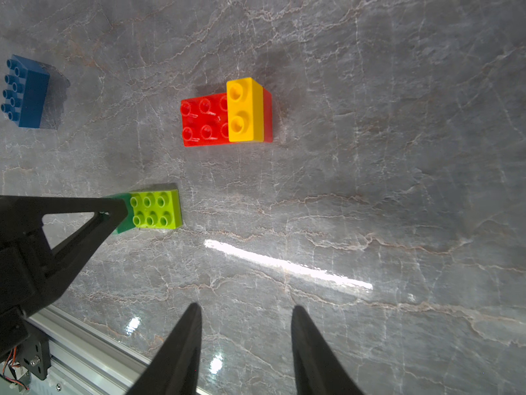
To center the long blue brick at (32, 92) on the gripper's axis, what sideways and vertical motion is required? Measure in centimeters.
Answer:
23.5 to the left, 7.0 up
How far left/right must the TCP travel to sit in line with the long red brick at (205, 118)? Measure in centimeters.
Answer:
2.8 to the left
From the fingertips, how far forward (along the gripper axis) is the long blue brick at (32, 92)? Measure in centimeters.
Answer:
20.0
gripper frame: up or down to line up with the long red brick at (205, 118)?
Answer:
up
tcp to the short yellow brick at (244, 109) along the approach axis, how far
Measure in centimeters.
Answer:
6.8
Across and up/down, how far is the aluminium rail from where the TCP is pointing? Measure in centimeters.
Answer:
20.9 to the left, 22.5 down
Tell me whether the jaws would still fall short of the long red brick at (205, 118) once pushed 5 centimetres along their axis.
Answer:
Yes
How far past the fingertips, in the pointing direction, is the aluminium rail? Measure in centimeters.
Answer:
10.8
